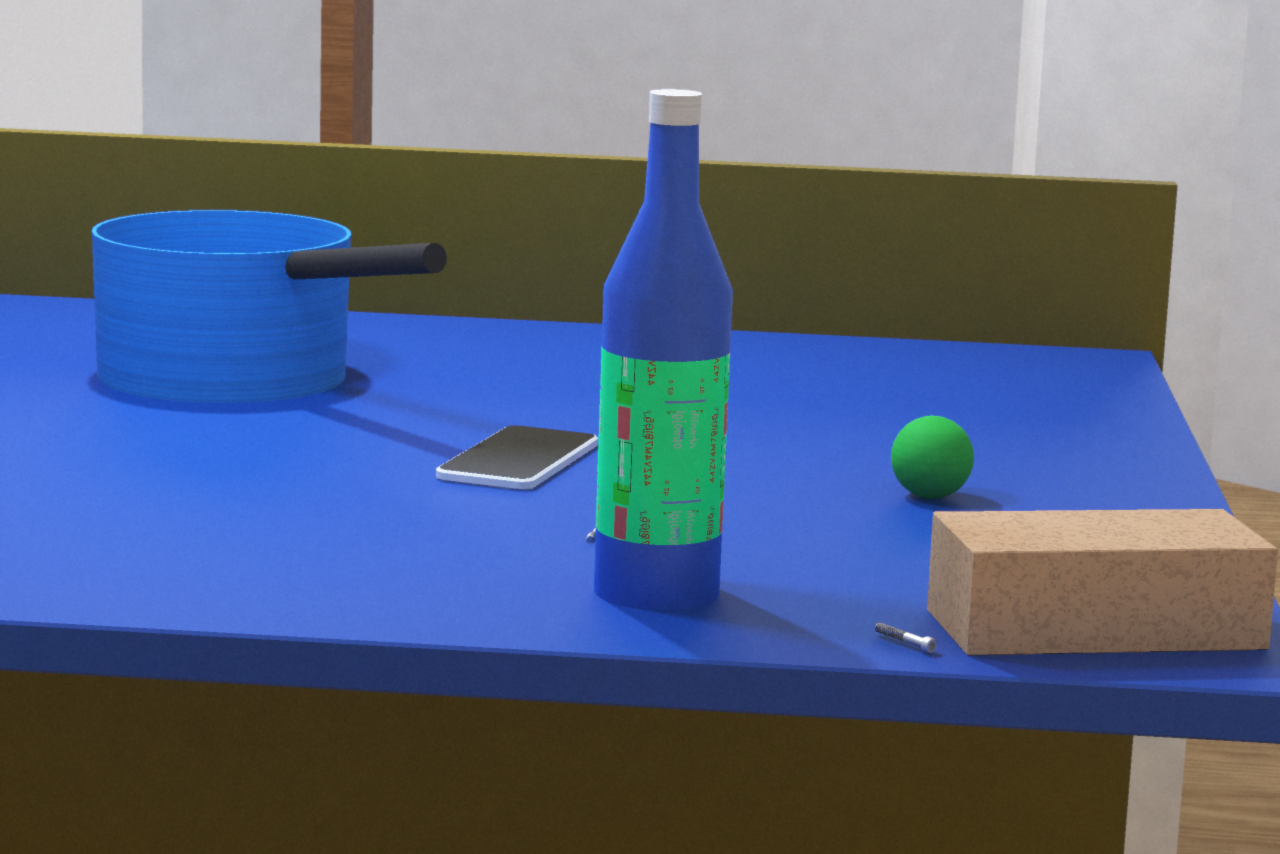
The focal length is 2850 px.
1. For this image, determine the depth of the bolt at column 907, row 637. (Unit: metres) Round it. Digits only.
1.6
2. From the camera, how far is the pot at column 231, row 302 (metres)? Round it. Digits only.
2.1
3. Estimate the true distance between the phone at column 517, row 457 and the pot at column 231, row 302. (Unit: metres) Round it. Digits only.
0.3
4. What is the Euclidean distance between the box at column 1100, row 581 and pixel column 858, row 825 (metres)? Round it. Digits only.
1.0
